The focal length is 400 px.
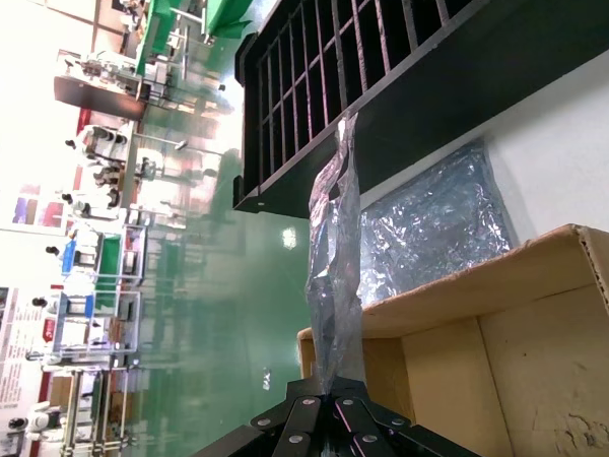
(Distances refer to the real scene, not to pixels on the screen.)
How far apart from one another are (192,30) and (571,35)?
637.0 centimetres

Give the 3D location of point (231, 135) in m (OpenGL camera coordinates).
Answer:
(-0.696, 0.894, -3.841)

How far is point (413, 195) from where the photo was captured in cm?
53.4

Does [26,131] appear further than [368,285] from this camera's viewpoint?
Yes

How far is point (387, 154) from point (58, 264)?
7374mm

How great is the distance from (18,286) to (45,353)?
1.27m

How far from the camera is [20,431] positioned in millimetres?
5851

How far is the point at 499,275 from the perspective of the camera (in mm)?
294

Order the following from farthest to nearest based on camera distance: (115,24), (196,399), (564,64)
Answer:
(115,24) → (196,399) → (564,64)

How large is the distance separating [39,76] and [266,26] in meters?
7.87

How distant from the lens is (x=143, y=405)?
5.36 metres

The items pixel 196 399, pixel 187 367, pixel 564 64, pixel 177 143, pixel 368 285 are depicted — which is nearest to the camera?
pixel 564 64

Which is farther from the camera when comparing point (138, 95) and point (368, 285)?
point (138, 95)

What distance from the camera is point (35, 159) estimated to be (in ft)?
21.85

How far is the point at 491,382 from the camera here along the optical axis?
16.23 inches

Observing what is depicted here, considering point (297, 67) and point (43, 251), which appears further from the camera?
point (43, 251)

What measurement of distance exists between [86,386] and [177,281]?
246.5 cm

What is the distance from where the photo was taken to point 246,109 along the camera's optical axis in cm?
73.0

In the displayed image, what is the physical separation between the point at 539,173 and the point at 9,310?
757.2cm

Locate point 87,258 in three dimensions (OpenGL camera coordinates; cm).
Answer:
(-330.6, -45.7, -607.1)

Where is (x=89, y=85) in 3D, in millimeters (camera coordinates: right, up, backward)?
(-3613, 2403, -6680)

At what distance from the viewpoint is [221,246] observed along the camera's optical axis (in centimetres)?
367.6

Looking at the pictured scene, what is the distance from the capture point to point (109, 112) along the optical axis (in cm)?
710.3
